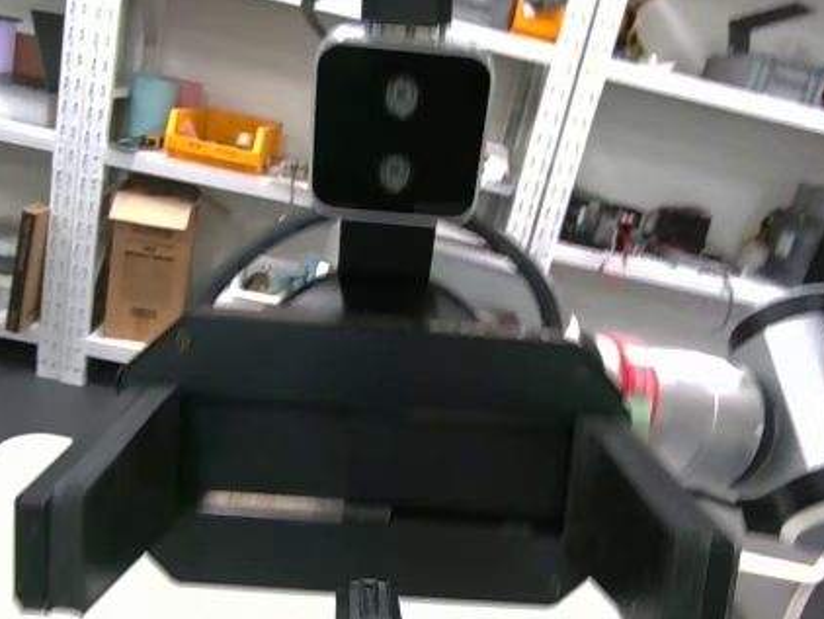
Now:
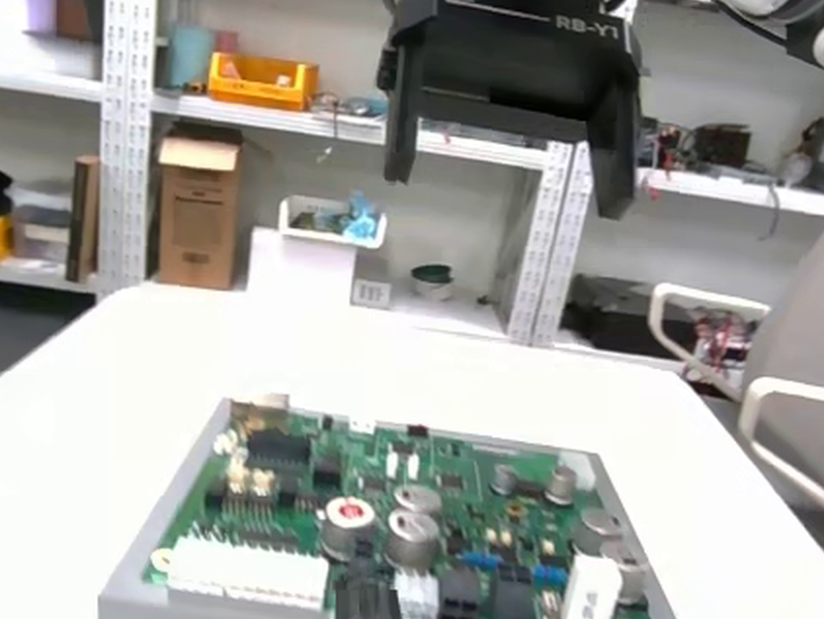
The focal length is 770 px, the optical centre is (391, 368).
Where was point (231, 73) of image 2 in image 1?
[188, 131]
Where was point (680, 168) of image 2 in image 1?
[638, 253]
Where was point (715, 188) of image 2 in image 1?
[671, 277]
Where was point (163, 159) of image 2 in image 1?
[113, 214]
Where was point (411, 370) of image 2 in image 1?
hidden
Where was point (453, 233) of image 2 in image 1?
hidden
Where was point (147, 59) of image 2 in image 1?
[103, 112]
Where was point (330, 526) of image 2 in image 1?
out of view
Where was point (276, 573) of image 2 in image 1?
out of view
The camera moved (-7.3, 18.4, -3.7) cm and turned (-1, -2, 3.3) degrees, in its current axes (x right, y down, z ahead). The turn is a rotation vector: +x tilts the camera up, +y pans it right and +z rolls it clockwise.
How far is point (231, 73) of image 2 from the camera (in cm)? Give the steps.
Same point in image 1: (188, 131)
Lens distortion: small
Corrected for the turn = (188, 131) rotated by (1, 2, -3.3) degrees = (202, 130)
Parallax in y = 130 - 73 = 57 px
Pixels from centre = 130 - 368 = -238 px
Depth = (focal length * move down - pixels from centre * move ahead) / parallax = (770 * 18.4 - (-238) * (-3.7)) / 57 = (14168 - 880.6) / 57 = 13287.4 / 57 = 233.1 cm
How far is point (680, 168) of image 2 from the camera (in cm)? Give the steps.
Same point in image 1: (638, 253)
Lens distortion: small
Corrected for the turn = (638, 253) rotated by (1, 2, -3.3) degrees = (661, 223)
Parallax in y = 223 - 168 = 55 px
Pixels from centre = 223 - 368 = -145 px
Depth = (focal length * move down - pixels from centre * move ahead) / parallax = (770 * 18.4 - (-145) * (-3.7)) / 55 = (14168 - 536.5) / 55 = 13631.5 / 55 = 247.8 cm
